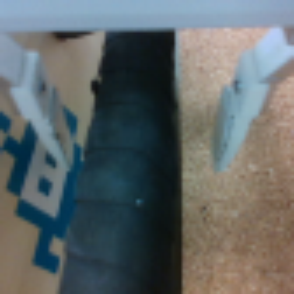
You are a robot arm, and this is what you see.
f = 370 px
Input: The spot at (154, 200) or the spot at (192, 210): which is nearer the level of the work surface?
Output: the spot at (192, 210)
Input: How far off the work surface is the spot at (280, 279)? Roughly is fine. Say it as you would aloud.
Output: zero inches
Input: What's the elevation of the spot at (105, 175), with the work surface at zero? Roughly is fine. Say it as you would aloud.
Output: six inches
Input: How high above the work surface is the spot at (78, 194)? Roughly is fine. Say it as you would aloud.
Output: six inches
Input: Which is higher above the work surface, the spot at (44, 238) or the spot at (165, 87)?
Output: the spot at (165, 87)
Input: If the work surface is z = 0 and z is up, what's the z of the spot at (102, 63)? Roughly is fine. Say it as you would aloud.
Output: six inches
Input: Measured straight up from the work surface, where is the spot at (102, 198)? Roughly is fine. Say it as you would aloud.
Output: six inches
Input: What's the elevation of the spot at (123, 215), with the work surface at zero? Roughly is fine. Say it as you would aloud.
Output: six inches
